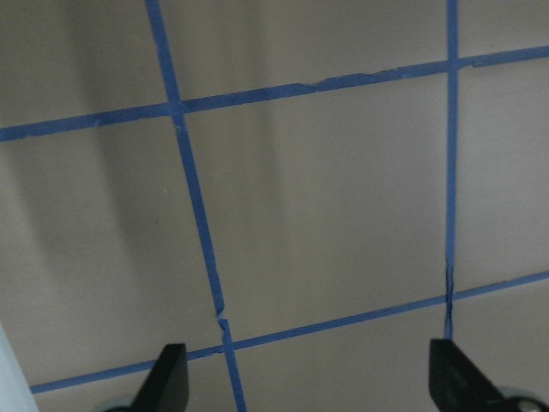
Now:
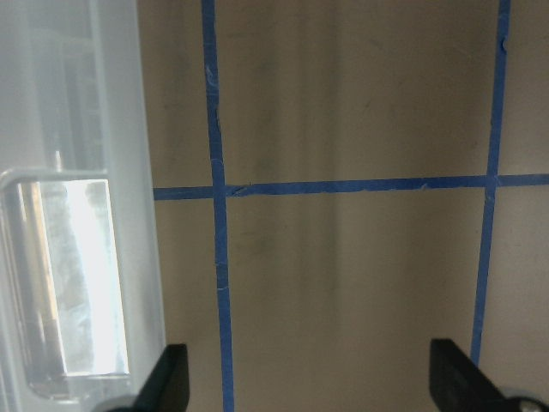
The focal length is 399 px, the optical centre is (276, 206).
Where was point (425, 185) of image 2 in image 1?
[99, 122]
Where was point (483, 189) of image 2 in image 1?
[169, 118]
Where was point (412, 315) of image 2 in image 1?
[131, 258]
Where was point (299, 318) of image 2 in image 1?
[7, 277]
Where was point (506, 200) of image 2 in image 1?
[199, 127]
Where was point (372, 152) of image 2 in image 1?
[22, 93]
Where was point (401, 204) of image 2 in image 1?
[78, 146]
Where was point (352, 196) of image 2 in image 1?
[17, 144]
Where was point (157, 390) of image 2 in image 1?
on the gripper
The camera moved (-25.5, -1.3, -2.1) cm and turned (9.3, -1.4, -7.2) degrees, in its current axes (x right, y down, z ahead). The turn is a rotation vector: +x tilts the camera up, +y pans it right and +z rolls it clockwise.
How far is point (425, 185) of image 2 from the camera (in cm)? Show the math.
Match in image 1: (99, 122)
Lens distortion: small
Corrected for the turn = (99, 122) rotated by (-9.3, 1.4, 7.2) degrees = (122, 168)
Disparity in x = 122 − 425 = -303 px
Pixels from centre = 122 − 276 = -154 px
Depth = (focal length × move right − pixels from centre × move ahead) ÷ disparity = (399 × (-25.5) − (-154) × (-2.1)) ÷ (-303) = (-10174.5 − 323.4) ÷ (-303) = -10497.9 ÷ (-303) = 34.6 cm
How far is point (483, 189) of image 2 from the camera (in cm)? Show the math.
Match in image 1: (169, 118)
Lens distortion: small
Corrected for the turn = (169, 118) rotated by (-9.3, 1.4, 7.2) degrees = (189, 173)
Disparity in x = 189 − 483 = -294 px
Pixels from centre = 189 − 276 = -87 px
Depth = (focal length × move right − pixels from centre × move ahead) ÷ disparity = (399 × (-25.5) − (-87) × (-2.1)) ÷ (-294) = (-10174.5 − 182.7) ÷ (-294) = -10357.2 ÷ (-294) = 35.2 cm
